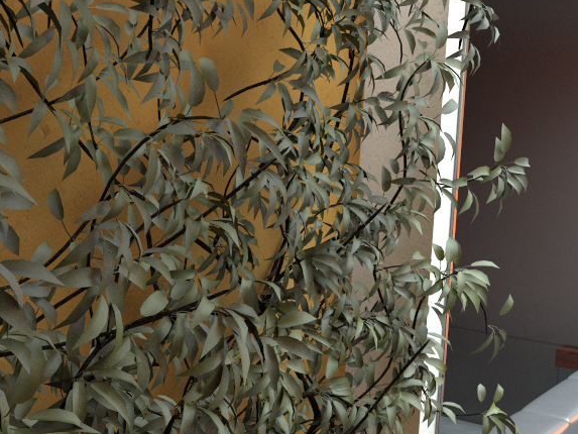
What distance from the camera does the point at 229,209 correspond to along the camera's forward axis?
1.43m

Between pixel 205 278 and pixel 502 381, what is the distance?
468 centimetres

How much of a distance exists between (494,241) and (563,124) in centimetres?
86

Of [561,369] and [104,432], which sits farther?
[561,369]

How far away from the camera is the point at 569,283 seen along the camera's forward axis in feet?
17.9

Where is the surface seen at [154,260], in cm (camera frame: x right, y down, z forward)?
(-20, 7, 137)

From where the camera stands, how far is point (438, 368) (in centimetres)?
238

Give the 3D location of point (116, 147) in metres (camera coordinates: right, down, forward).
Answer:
(-0.29, -0.12, 1.50)

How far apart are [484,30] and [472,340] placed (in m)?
2.02

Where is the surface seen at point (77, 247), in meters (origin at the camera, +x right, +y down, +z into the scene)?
(-0.26, 0.04, 1.14)

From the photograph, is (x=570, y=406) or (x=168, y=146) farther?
(x=570, y=406)

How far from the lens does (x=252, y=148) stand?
85.2 inches

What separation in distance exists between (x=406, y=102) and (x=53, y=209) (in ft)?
3.05

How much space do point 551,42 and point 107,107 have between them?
4.30 metres

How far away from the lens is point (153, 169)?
117 centimetres

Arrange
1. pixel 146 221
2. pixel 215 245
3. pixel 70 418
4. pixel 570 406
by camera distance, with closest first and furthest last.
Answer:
pixel 70 418 < pixel 146 221 < pixel 215 245 < pixel 570 406

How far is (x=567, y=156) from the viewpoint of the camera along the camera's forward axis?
17.8 feet

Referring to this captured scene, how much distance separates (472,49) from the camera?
7.64ft

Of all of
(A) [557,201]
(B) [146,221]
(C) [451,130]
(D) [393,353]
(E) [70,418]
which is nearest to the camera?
(E) [70,418]

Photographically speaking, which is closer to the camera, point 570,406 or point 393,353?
point 393,353

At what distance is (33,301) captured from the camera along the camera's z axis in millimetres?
1314

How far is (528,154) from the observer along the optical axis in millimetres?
5571

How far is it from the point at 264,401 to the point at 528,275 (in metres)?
3.98
